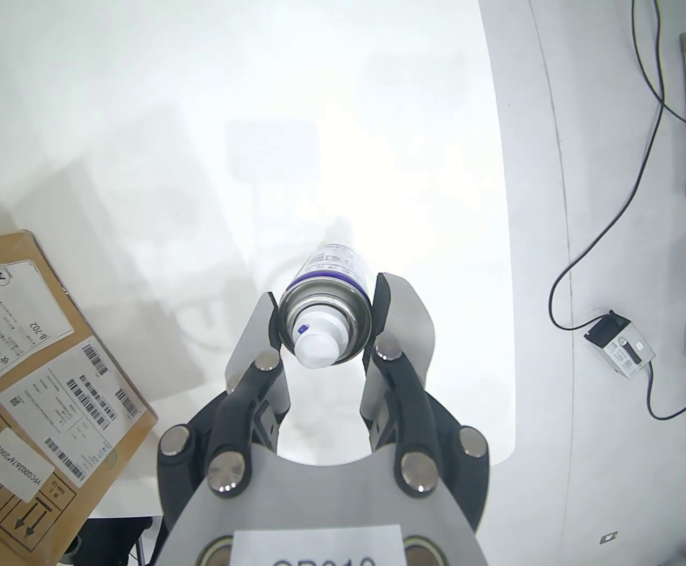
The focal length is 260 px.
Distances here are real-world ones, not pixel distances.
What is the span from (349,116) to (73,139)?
21.0cm

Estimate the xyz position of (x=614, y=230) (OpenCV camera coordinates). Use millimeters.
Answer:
(897, -169, 774)

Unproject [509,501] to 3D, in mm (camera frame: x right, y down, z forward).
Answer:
(832, 1059, 1183)

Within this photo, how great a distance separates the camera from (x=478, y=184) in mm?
191

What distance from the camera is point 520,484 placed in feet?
3.764

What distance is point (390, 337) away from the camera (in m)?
0.088

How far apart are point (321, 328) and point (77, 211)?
246 millimetres

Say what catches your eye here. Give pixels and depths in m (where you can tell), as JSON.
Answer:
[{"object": "small grey socket box", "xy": [621, 345], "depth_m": 0.855}, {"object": "spray can", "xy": [333, 265]}, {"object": "white table", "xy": [321, 134], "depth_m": 0.181}, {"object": "black cable", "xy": [653, 136]}]

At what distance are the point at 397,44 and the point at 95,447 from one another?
1.288 ft

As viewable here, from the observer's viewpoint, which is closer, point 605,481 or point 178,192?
point 178,192

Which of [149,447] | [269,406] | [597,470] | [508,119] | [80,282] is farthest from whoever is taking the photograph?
[597,470]

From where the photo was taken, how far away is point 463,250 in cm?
20.9

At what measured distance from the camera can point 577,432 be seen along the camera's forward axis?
3.470ft

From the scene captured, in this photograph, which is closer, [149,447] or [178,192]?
[178,192]

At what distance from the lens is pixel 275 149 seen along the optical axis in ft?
0.606

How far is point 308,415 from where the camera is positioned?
0.278 m

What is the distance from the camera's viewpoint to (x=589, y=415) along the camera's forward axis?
1.027 metres

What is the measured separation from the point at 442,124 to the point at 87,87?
258 millimetres
